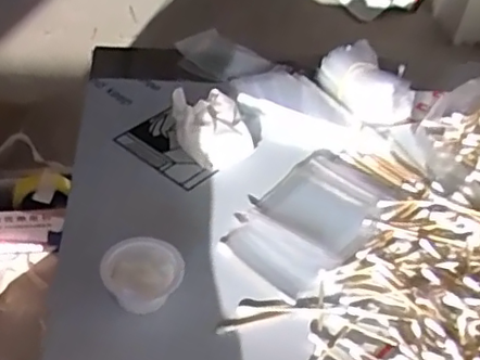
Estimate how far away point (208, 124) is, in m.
0.55
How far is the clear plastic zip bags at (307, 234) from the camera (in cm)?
50.7
